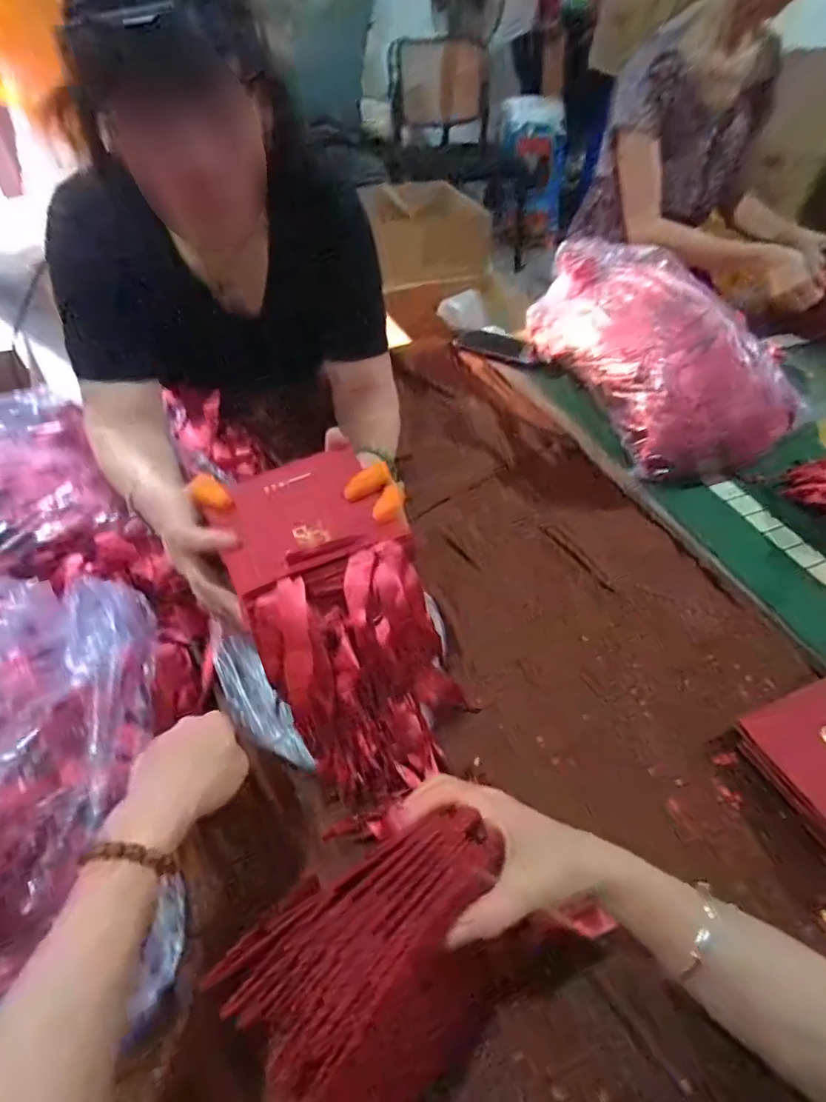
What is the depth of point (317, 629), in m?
0.380
